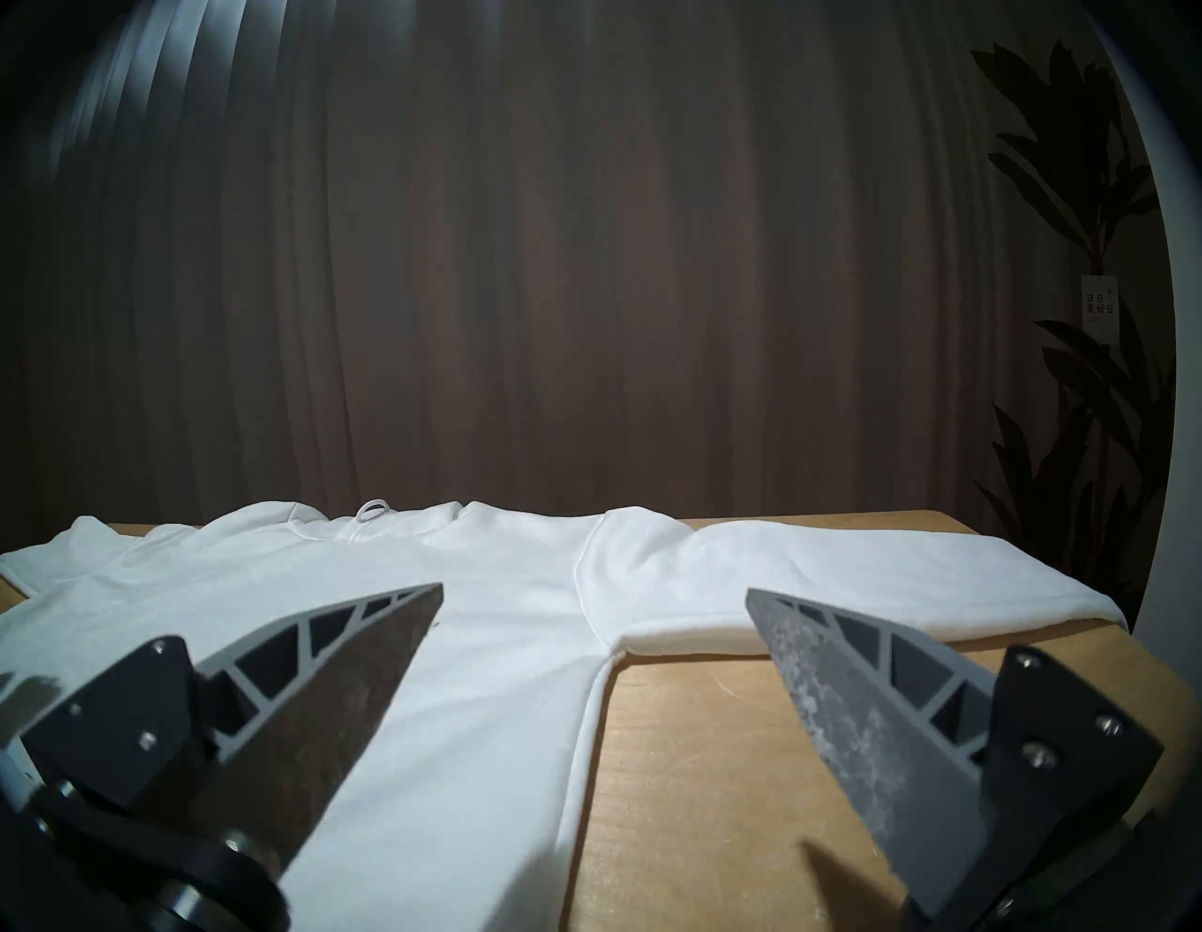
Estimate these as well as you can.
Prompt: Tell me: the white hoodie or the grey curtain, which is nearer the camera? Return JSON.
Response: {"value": "white hoodie"}

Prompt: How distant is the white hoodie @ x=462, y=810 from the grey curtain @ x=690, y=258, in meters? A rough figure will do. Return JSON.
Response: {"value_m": 1.02}

